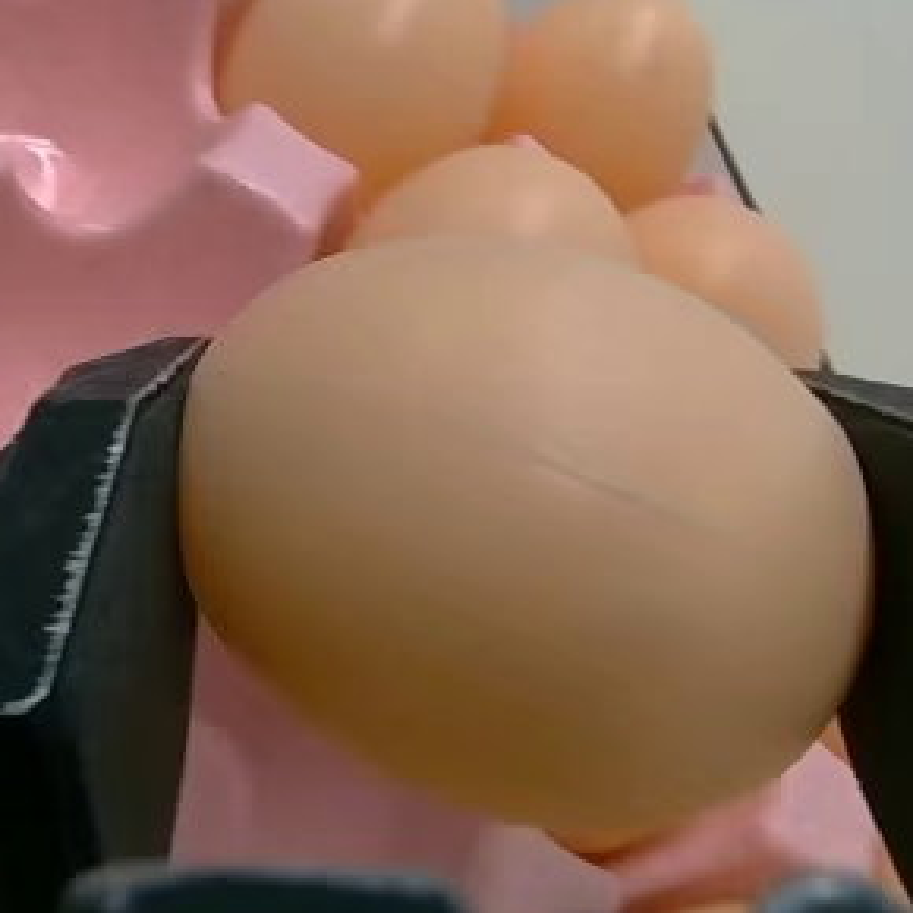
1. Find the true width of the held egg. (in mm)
About 47mm
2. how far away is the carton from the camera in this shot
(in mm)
About 173mm
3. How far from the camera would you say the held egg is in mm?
About 74mm
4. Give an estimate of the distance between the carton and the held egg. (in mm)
About 119mm
